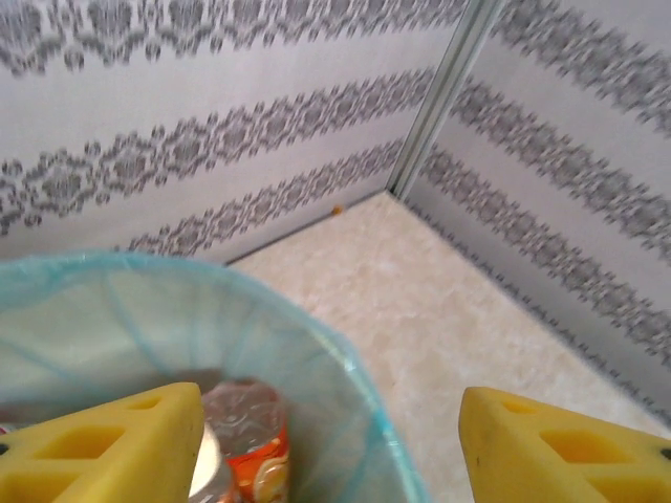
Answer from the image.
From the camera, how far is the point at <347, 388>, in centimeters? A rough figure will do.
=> 20 centimeters.
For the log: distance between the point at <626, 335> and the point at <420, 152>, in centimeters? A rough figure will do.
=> 46 centimeters.
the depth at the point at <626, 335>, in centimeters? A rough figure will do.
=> 65 centimeters.
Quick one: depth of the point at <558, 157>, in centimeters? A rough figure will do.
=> 62 centimeters.
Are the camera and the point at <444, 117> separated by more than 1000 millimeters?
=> No.
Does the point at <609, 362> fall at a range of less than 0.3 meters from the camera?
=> No.
